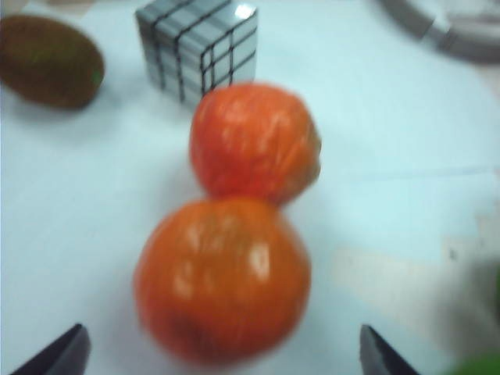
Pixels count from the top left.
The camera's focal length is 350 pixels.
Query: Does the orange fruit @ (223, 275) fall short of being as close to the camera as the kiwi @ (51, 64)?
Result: no
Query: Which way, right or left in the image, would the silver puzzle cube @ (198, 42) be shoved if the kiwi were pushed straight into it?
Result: right
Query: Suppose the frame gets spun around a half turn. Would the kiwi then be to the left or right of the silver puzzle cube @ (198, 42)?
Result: right
